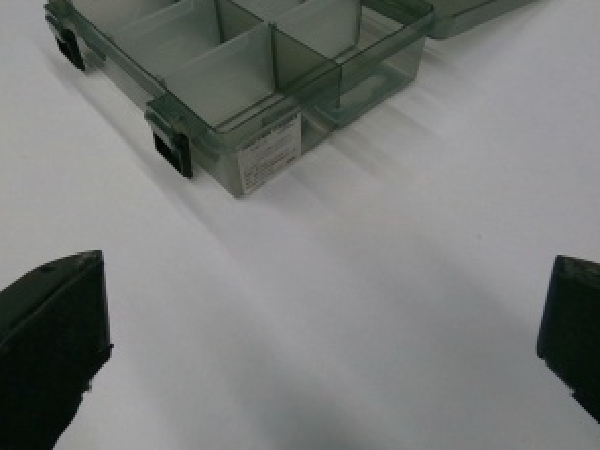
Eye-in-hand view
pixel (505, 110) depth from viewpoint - 23.4 centimetres.
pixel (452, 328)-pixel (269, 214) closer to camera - Pixel (452, 328).
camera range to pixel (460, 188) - 20.5 centimetres.
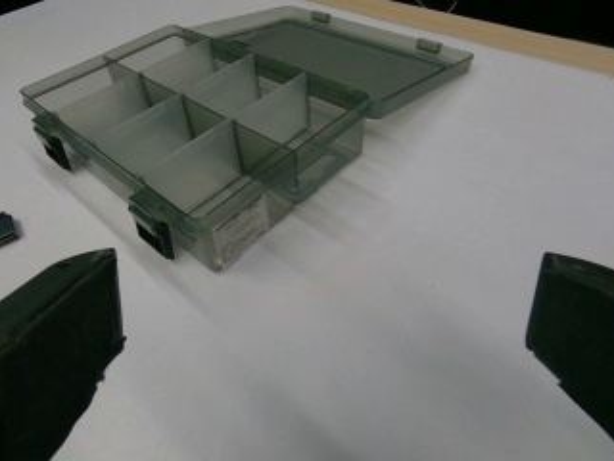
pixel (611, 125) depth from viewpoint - 28.2 centimetres.
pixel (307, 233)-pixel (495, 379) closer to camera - Pixel (495, 379).
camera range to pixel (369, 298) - 19.9 centimetres.
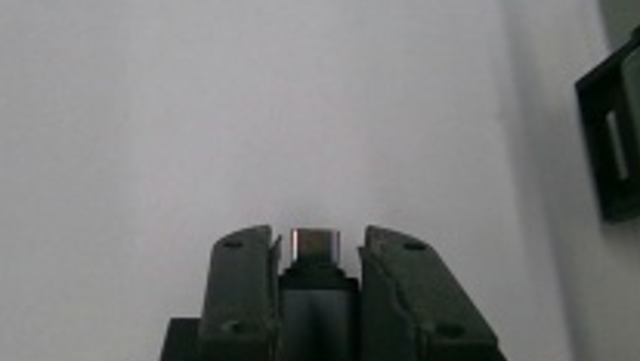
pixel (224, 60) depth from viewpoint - 13.4 centimetres.
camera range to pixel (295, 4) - 14.0 centimetres.
